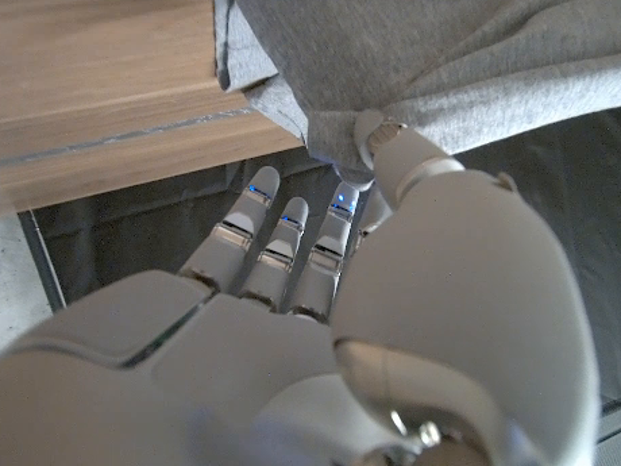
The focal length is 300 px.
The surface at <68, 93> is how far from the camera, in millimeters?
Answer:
261
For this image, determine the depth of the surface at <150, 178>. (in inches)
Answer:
23.4
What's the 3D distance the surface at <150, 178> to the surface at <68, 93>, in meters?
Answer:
0.351
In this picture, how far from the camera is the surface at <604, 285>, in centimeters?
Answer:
74.1
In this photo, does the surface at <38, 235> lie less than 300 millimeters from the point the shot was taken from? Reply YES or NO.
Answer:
NO
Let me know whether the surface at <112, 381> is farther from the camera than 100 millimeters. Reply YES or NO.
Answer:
NO
